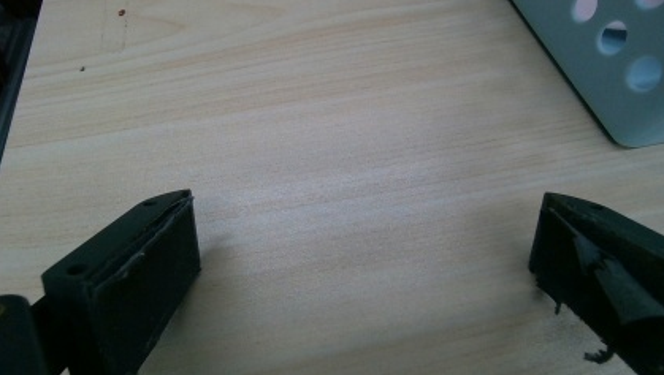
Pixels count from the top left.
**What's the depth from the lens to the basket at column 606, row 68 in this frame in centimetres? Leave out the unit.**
10.8

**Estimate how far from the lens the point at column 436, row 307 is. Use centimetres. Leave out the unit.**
9.2

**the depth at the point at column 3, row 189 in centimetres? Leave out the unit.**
10.8

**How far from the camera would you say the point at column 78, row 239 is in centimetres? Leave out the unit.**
10.1

